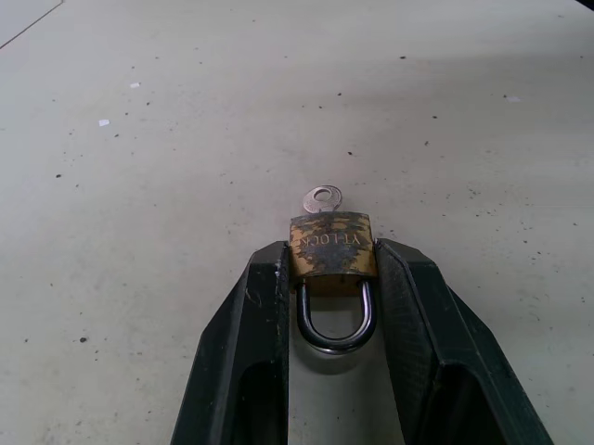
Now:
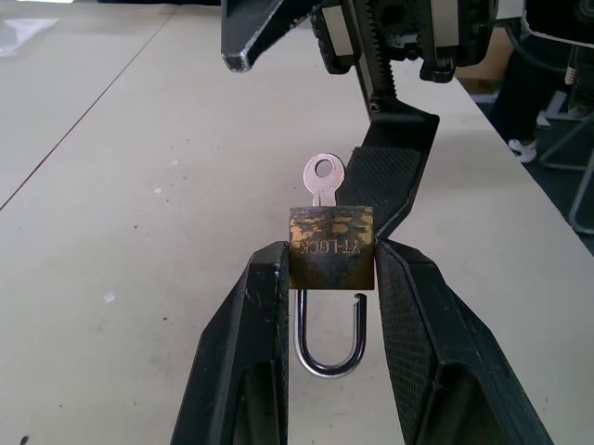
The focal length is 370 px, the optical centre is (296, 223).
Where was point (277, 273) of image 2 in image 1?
on the gripper
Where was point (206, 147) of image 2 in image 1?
[178, 65]
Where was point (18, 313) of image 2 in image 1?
out of view
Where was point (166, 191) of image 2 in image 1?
[110, 124]
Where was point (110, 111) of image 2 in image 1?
[44, 32]
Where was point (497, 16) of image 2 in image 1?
out of view
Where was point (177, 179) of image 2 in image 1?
[130, 107]
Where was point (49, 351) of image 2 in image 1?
out of view
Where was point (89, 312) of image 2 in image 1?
out of view
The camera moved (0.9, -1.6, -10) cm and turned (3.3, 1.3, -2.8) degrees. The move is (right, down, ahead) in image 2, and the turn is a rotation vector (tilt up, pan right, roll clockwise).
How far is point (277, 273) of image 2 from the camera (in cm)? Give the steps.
Same point in image 1: it moves with the camera, so can't triangulate
Estimated depth ≈ 7.8 cm
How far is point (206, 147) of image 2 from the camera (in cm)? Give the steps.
Same point in image 1: (178, 65)
Lens distortion: small
With the camera's turn undone = (178, 65) rotated by (-3.3, -1.3, 2.8) degrees = (179, 83)
Parallax in y = 83 − 147 = -64 px
Pixels from centre = 83 − 223 = -140 px
Depth = (focal length × move down − pixels from centre × move ahead) ÷ parallax = (370 × (-1.6) − (-140) × (-10)) ÷ (-64) = (-592 − 1400) ÷ (-64) = -1992 ÷ (-64) = 31.1 cm
